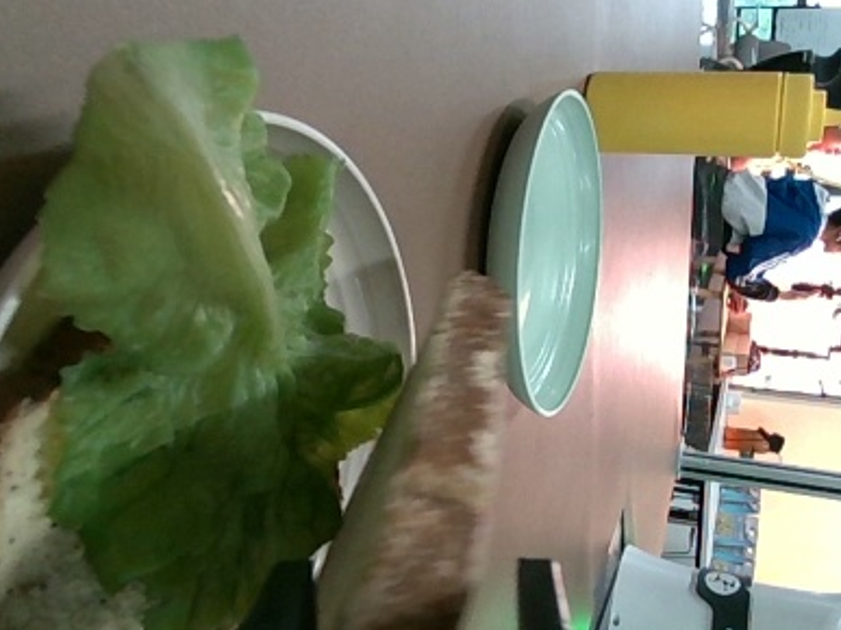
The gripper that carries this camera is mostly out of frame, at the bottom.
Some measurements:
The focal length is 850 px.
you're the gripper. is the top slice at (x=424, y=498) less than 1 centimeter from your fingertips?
no
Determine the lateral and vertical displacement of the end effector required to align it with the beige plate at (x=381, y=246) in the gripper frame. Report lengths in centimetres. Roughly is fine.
2 centimeters left / 6 centimeters up
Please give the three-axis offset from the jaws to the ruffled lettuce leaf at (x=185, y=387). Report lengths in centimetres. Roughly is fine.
5 centimeters left / 4 centimeters up / 3 centimeters forward
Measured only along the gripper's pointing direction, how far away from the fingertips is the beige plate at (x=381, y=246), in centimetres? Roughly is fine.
13 centimeters
